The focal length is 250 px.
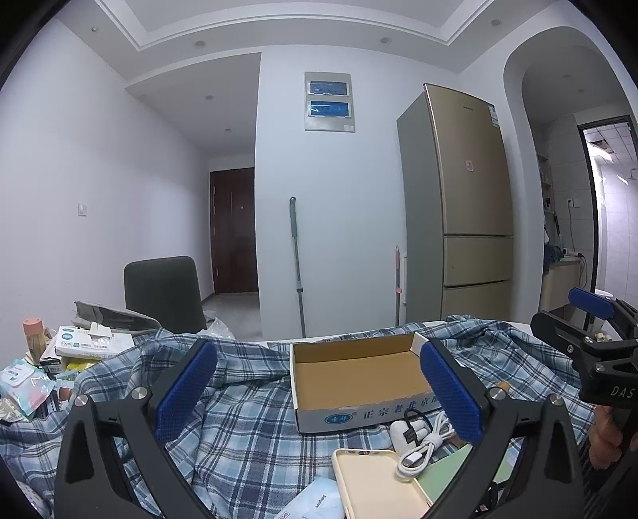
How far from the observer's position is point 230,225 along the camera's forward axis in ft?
12.939

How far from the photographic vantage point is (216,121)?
246.1cm

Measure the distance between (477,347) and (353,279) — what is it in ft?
3.685

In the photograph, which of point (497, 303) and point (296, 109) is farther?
point (296, 109)

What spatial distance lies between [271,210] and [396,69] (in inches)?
58.65

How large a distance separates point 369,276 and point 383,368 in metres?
1.168

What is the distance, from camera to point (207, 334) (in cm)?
40.3

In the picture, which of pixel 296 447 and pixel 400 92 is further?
pixel 400 92

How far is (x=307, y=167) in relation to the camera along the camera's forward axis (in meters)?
1.423

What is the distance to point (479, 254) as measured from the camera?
1055mm

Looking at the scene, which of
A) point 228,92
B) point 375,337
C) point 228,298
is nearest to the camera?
point 375,337

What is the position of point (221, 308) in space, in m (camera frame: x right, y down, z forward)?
(-1.418, 0.557, 3.337)

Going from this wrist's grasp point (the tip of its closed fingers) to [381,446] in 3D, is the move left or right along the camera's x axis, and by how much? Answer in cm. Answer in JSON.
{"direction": "right", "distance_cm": 7.0}

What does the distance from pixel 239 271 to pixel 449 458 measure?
4157 mm

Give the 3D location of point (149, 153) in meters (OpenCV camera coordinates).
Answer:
(-1.742, -1.187, 1.865)

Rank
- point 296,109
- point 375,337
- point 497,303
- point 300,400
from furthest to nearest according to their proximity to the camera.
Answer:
point 296,109 → point 497,303 → point 375,337 → point 300,400

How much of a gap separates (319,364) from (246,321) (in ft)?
8.521

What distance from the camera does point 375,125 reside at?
1416 mm

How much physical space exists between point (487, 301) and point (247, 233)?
12.001 ft

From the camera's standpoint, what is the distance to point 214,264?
4.015m

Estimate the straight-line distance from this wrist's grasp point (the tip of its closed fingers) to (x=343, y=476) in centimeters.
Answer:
15.0

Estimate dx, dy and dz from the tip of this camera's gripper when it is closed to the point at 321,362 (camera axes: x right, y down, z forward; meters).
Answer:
(0.005, 0.132, 0.287)

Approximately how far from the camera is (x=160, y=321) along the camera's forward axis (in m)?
0.901

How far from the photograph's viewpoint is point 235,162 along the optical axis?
3.811 m

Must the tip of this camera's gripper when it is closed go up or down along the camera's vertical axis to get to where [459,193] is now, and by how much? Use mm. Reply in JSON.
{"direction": "up", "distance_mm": 405}

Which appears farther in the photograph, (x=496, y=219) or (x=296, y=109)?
(x=296, y=109)

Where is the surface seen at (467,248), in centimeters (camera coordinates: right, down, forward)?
(73.0, -10.2, 104.8)
